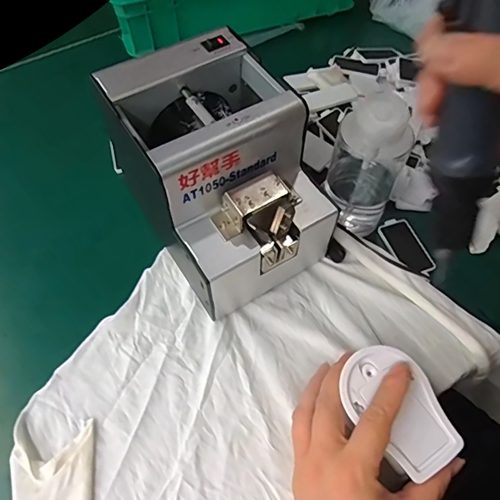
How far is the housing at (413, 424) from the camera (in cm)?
30.3
